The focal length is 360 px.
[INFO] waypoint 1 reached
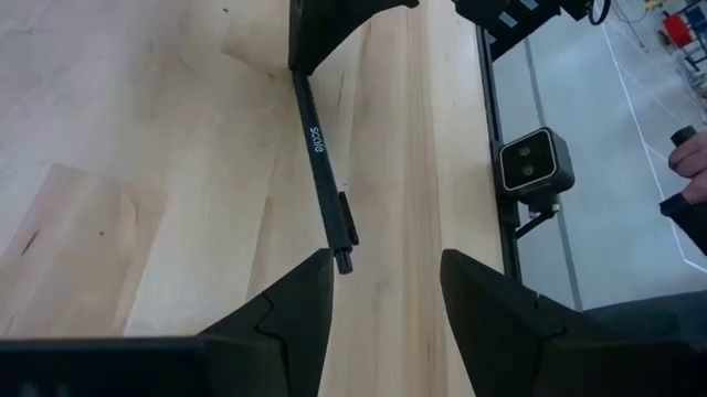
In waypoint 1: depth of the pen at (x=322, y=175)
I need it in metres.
0.171 m.
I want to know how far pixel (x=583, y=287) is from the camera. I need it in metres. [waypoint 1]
2.061 m.
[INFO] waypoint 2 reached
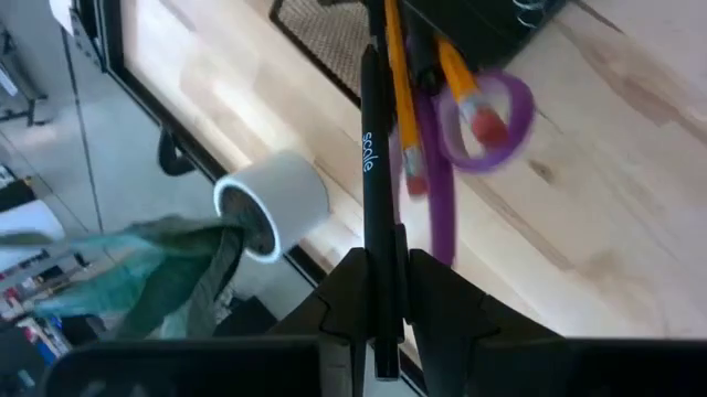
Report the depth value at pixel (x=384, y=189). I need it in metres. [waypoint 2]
0.109 m.
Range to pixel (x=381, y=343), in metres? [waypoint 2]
0.086 m.
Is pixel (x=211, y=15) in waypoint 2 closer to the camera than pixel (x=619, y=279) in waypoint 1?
Yes.
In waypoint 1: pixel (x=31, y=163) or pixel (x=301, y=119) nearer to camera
Pixel (x=31, y=163).
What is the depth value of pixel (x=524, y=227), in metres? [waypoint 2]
0.264 m.
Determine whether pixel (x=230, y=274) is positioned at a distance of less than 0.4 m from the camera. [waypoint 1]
Yes.
